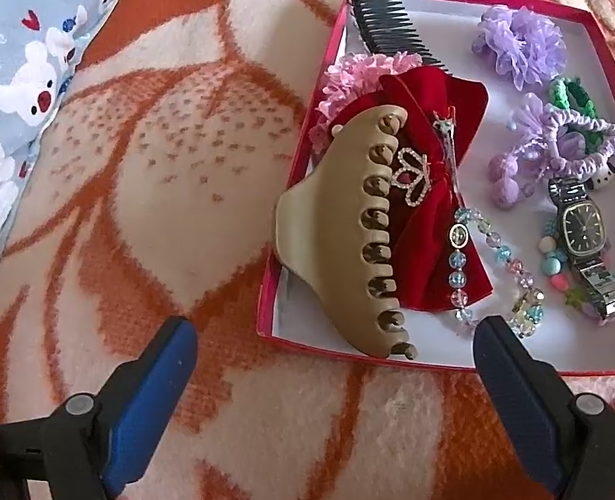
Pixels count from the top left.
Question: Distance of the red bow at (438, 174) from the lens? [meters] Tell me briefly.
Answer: Approximately 0.191 m.

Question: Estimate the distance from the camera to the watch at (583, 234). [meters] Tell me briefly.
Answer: It's roughly 0.178 m from the lens.

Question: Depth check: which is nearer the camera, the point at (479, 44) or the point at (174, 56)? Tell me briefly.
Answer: Pretty sure it's the point at (479, 44).

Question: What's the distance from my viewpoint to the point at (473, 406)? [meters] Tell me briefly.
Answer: Looks like 0.167 m.

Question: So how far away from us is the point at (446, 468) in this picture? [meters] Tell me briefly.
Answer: 0.158 m, roughly.

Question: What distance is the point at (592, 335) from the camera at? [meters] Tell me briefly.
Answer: 0.168 m or so.

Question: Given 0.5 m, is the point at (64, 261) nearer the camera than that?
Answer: Yes.

